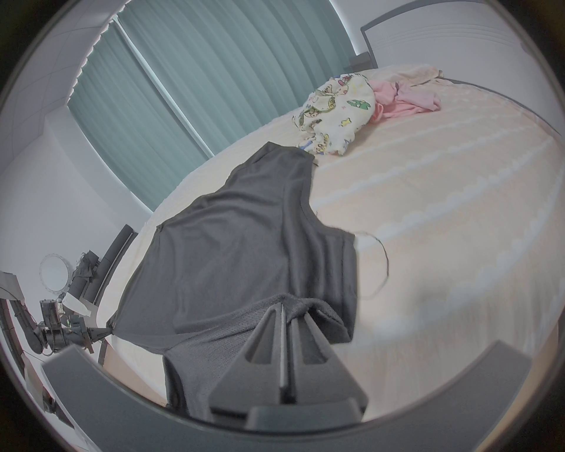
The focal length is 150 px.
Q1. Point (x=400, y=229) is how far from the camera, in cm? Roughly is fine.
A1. approx. 12 cm

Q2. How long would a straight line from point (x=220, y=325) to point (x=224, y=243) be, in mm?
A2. approx. 118 mm

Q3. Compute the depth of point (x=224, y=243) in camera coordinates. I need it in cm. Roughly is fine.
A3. approx. 22 cm

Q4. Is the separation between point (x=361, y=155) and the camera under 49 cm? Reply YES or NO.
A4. YES

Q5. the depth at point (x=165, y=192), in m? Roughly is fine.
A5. approx. 1.85 m

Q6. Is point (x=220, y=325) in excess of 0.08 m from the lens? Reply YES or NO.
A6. YES

